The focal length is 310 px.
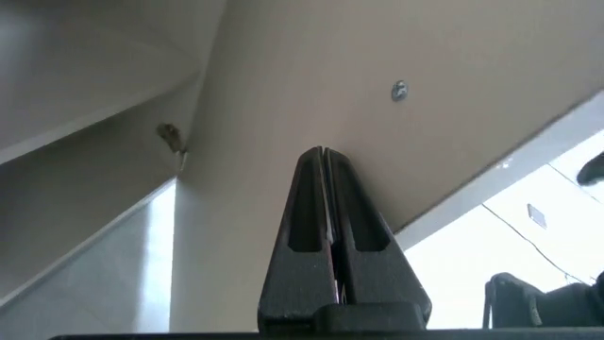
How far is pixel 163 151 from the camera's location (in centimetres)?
62.7

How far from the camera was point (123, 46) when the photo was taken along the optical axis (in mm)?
429

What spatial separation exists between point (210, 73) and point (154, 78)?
0.082 meters

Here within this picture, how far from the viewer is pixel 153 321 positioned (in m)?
0.616

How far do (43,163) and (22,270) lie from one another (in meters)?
0.192

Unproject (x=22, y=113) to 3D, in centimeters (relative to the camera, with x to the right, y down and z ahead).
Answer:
(-28.3, -6.0, 30.9)

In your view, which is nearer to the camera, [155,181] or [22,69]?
[22,69]

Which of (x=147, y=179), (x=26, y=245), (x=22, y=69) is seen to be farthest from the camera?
(x=147, y=179)

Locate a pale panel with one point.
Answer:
[444, 47]

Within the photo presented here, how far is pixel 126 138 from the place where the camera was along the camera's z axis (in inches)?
25.14

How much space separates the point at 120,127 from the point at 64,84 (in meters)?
0.303

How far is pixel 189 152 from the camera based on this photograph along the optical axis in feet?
1.873

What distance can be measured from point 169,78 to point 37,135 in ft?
0.593

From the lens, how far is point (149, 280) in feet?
2.122

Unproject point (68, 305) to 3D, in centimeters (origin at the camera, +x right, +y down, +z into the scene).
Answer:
(-42.4, 23.9, 55.3)

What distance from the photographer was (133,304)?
60.7cm

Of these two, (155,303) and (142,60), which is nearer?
(142,60)

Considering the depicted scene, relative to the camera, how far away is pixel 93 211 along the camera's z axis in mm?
543
